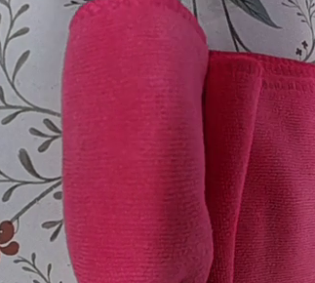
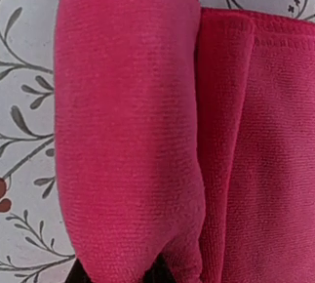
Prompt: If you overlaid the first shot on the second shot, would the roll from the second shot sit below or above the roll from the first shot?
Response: above

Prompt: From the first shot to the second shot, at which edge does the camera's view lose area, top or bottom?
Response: top

